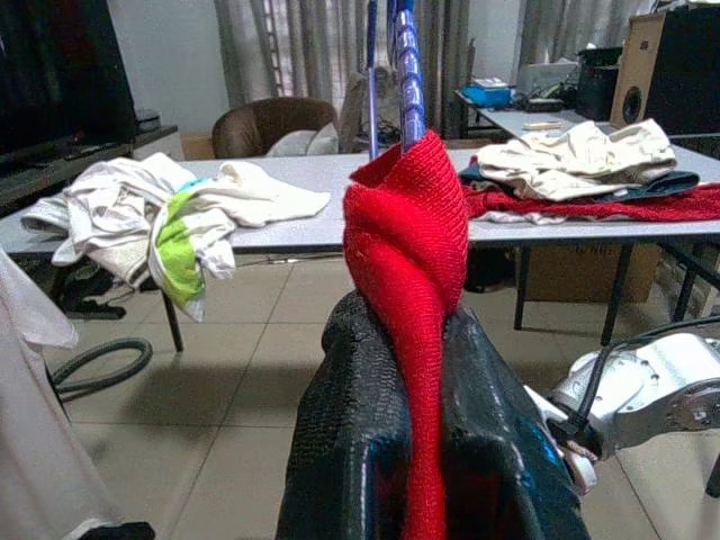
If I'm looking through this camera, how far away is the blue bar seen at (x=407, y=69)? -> Maybe 9.1 centimetres.
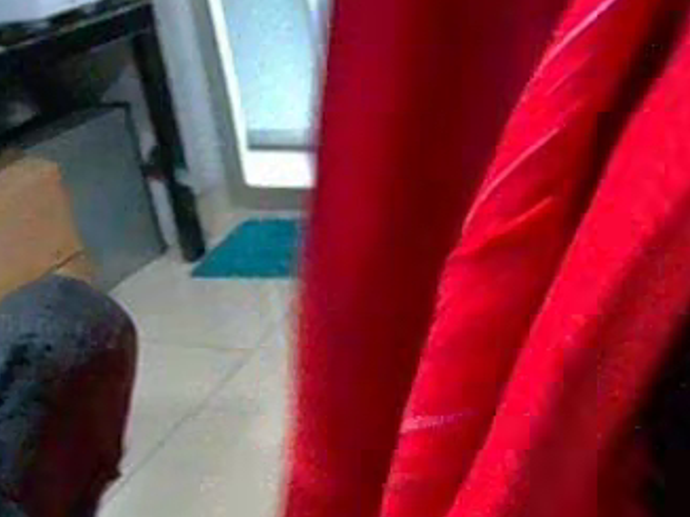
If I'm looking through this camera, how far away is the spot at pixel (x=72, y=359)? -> Maybe 7.9 centimetres.
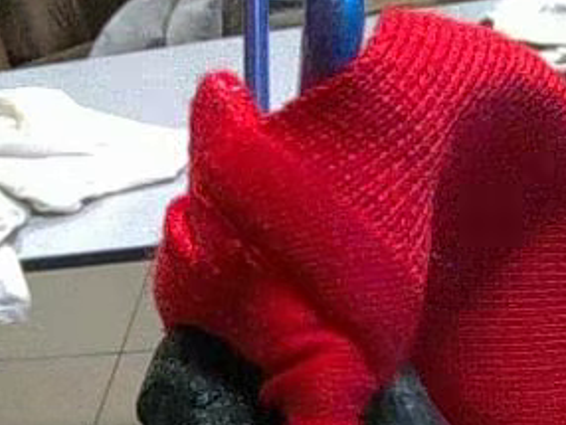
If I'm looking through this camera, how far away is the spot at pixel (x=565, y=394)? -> Maybe 10.3 centimetres.
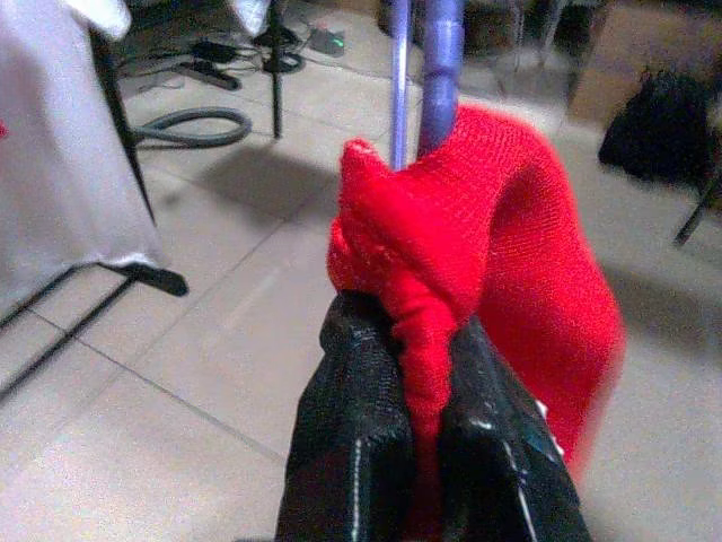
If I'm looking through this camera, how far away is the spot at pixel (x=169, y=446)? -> Maybe 78.2 centimetres.
